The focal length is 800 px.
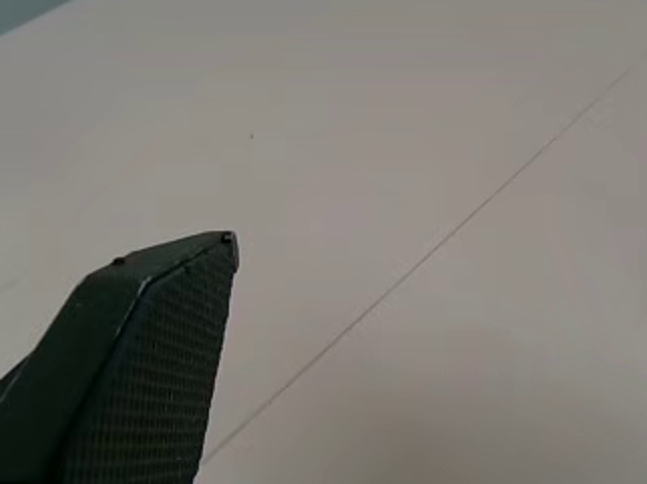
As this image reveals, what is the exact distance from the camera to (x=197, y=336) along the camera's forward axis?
0.092 meters

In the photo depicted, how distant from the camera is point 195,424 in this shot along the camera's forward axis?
0.092 meters

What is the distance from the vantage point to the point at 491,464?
258 mm

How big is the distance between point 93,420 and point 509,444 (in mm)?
220

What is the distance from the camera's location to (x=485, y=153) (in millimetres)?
382

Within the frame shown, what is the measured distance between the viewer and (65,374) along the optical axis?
0.224ft

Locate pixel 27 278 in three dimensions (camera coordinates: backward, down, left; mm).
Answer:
(-395, 17, 140)

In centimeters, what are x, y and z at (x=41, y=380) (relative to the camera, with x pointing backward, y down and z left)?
(-6.8, 1.1, 2.3)

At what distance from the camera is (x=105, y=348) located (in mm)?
70

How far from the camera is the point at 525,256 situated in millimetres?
330

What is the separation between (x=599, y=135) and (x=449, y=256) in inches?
4.10

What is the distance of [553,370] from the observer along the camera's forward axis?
28.5 cm

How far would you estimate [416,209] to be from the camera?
0.366 m

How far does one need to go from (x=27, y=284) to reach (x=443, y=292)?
200mm

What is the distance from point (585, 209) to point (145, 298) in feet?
0.969

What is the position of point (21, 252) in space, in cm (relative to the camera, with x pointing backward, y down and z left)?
(-41.3, 0.5, 15.0)
